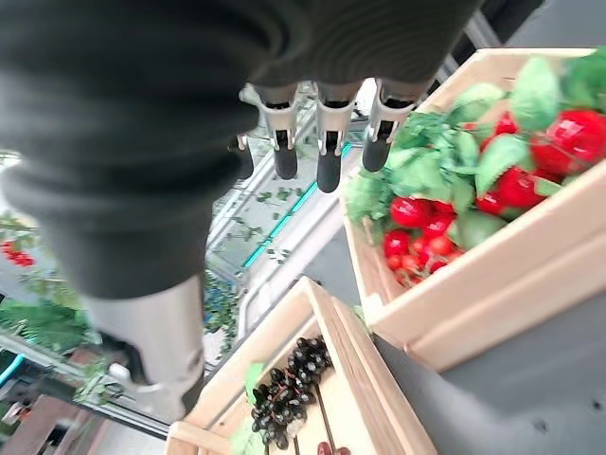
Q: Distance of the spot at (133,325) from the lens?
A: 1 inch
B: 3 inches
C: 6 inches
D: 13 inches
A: B
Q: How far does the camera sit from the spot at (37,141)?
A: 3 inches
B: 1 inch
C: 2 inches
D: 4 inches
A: C
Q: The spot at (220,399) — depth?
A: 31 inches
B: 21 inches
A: B
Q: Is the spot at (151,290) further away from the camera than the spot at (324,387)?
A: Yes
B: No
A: B
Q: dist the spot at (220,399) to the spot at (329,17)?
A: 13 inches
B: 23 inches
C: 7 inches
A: B
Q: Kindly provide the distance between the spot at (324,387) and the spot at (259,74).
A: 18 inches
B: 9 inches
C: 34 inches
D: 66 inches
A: A
